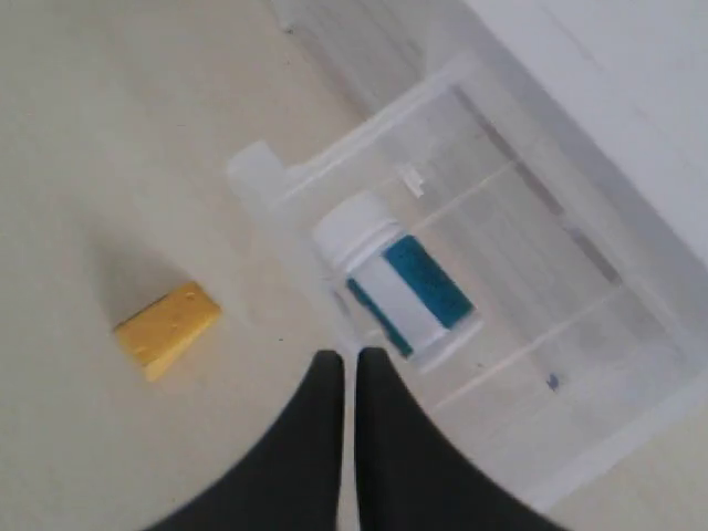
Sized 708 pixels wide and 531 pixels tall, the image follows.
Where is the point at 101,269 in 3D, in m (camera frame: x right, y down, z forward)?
(-0.191, 0.020, 0.418)

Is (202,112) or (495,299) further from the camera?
(202,112)

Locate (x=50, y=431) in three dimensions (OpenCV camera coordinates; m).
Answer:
(-0.214, 0.134, 0.390)

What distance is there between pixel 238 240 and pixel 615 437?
0.302 m

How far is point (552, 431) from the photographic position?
374mm

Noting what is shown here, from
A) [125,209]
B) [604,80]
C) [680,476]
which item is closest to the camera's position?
[604,80]

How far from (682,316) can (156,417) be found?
332mm

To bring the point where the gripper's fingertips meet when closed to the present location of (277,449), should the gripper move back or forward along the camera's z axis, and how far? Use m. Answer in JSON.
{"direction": "back", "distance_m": 0.042}

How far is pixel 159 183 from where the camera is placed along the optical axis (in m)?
0.433

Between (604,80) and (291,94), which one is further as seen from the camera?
(291,94)

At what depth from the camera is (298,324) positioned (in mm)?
400

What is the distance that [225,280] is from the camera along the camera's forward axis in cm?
41.1

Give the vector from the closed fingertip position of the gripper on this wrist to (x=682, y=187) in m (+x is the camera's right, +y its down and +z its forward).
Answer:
(0.099, -0.049, 0.045)

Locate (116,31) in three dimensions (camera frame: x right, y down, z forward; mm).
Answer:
(-201, -181, 470)

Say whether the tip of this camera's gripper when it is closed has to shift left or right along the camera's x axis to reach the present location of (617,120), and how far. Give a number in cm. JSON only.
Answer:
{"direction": "right", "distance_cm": 8.3}

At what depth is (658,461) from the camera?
1.202 ft

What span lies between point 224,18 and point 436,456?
0.465 meters

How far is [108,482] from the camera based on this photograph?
1.244 ft

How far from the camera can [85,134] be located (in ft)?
1.468

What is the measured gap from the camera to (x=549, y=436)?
37.3 centimetres

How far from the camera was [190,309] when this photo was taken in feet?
1.290

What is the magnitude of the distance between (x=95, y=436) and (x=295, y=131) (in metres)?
0.268

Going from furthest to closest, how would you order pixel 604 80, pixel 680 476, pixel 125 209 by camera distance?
pixel 125 209
pixel 680 476
pixel 604 80

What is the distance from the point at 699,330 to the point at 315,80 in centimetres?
33.3

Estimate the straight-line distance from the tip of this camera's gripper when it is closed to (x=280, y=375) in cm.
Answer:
28.3
